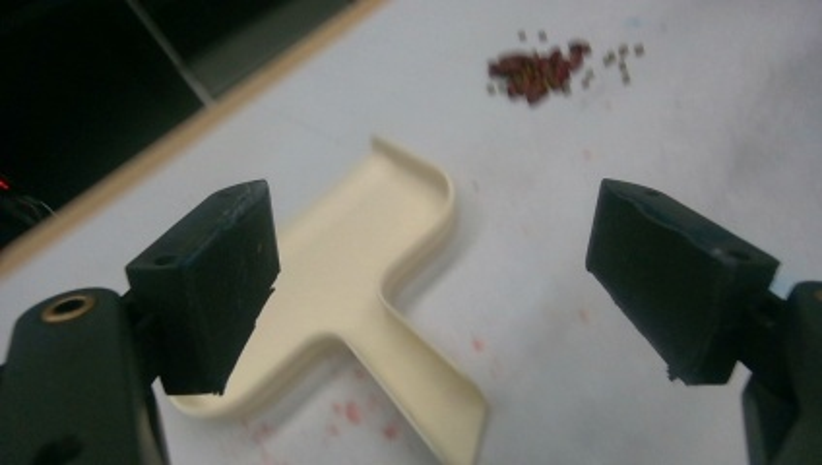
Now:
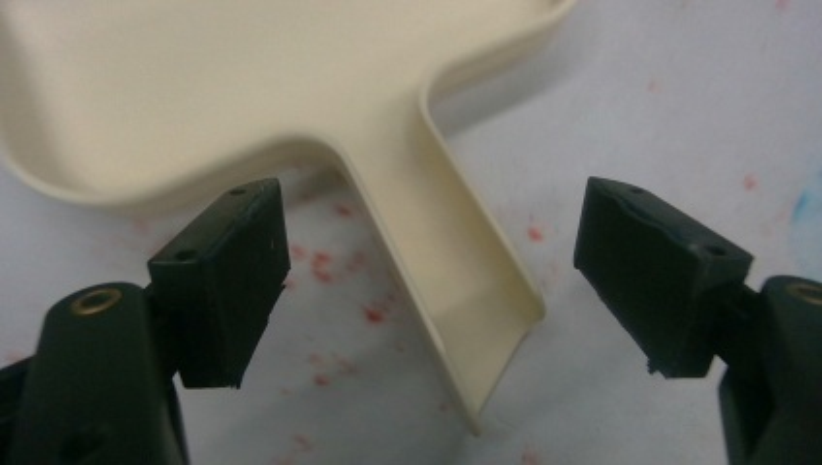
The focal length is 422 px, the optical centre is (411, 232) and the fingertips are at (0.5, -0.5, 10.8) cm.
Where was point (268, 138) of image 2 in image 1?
[304, 340]
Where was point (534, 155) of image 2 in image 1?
[464, 299]
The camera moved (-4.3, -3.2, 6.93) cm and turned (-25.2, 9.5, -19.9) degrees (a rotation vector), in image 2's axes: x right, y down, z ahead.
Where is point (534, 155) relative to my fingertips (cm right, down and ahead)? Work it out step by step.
Match in image 1: (464, 299)
Lens distortion: small
With the camera's turn undone = (464, 299) rotated by (25.2, -9.5, 19.9) degrees = (401, 115)
Shift in x = 401 - 534 = -133 px
Pixels from centre = 401 - 411 = -10 px
Depth = (focal length · move right - pixels from centre · move ahead) / shift = (422 · (-4.3) - (-10) · 6.93) / (-133) = (-1814.6 - (-69.3)) / (-133) = -1745.3 / (-133) = 13.1 cm
Right of the camera = (x - centre x) · depth / focal length = (534 - 411) · 13.1 / 422 = 3.8 cm
Down from the camera = (y - centre y) · depth / focal length = (155 - 232) · 13.1 / 422 = -2.4 cm
Offset = (right, down, depth) - fingertips = (3.8, -2.4, 13.1) - (0.5, -0.5, 10.8) = (3.3, -1.9, 2.3) cm
If I closed now, would that point be between the fingertips? no
